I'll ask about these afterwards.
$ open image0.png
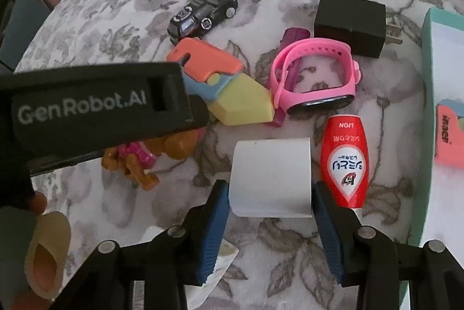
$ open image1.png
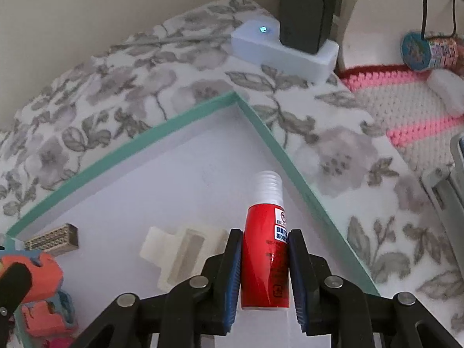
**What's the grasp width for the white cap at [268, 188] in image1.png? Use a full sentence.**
To fit around the white cap at [268, 188] in image1.png, the fingers should spread 0.6 inches.

